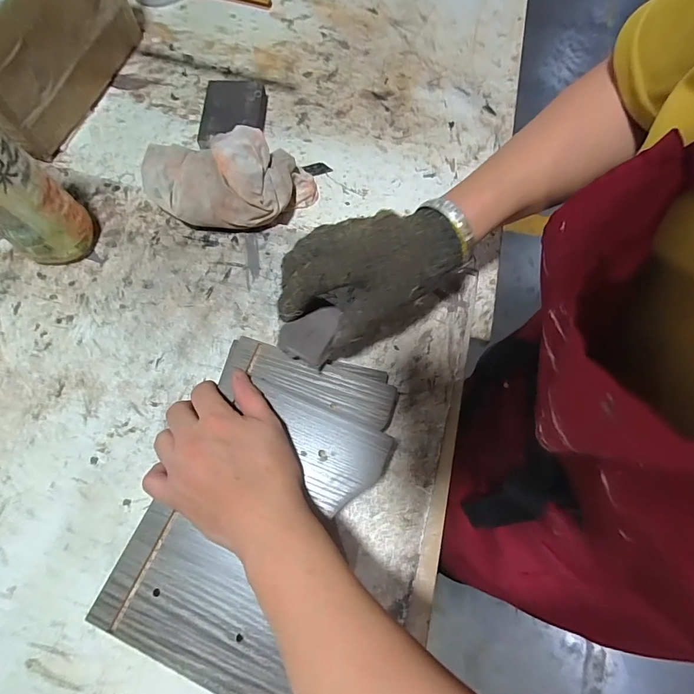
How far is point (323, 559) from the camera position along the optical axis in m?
0.212

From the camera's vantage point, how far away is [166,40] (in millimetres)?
559

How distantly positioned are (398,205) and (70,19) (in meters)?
0.443

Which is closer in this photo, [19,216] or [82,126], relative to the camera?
[19,216]

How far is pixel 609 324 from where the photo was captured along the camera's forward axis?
0.597 ft

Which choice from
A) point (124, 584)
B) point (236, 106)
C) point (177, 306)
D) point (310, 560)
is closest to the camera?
point (310, 560)

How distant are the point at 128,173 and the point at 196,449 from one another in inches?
15.08

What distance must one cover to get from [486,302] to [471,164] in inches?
7.62

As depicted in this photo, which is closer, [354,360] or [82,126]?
[354,360]

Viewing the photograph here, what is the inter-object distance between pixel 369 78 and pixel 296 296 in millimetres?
417

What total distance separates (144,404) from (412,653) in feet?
0.953

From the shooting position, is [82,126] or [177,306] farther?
[82,126]

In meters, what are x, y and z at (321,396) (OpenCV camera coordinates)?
(-0.021, 0.041, 0.324)

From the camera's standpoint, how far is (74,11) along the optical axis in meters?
0.452

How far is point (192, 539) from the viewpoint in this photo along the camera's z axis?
0.901 ft

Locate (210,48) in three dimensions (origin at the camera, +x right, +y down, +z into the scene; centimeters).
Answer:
(-19.4, -42.5, 54.8)

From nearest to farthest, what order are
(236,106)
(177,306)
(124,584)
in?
1. (124,584)
2. (177,306)
3. (236,106)

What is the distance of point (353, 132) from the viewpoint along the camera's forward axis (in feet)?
1.622

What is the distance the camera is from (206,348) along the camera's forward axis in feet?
1.218

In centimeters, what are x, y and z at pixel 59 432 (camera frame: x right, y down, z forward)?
(-25.4, 7.6, 34.0)

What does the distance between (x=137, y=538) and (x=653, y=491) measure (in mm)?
304

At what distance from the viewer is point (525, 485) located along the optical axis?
30.4cm

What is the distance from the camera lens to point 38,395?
1.154ft
